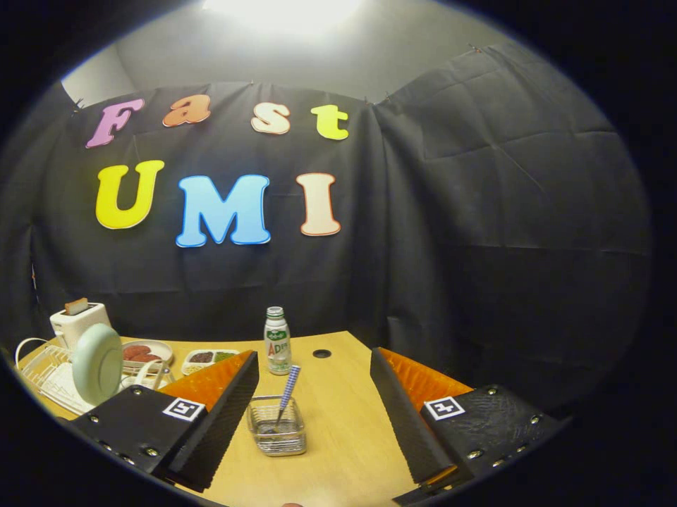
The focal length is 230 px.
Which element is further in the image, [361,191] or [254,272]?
[361,191]

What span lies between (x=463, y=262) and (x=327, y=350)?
1.826 feet

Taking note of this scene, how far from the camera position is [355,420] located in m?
0.29

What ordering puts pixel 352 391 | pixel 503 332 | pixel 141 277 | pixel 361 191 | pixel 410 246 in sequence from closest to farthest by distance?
pixel 352 391
pixel 503 332
pixel 141 277
pixel 410 246
pixel 361 191

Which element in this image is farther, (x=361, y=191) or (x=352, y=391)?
(x=361, y=191)

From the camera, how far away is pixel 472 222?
69.4 cm

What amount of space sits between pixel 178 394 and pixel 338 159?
110.9 centimetres

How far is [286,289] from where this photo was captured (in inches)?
33.70

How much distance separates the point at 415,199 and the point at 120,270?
123.3 centimetres

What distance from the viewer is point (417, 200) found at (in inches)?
36.48

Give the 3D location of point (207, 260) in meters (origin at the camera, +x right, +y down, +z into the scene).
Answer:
(-0.464, 0.027, 0.731)

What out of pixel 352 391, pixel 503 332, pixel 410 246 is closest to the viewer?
pixel 352 391

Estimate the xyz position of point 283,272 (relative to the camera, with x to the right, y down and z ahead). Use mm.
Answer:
(-209, 81, 855)

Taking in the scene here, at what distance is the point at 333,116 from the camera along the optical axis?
1.02m

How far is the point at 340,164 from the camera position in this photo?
1.01 m

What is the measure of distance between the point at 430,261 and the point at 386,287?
0.24 m

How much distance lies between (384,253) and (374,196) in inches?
12.15

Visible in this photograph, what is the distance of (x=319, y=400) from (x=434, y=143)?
1.07 m

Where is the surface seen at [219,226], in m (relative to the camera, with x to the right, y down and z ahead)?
(-0.430, -0.118, 0.760)

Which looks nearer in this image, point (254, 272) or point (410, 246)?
point (254, 272)

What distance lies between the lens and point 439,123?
77.5cm

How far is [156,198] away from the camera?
64.9 centimetres

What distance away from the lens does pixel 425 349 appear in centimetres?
79.5
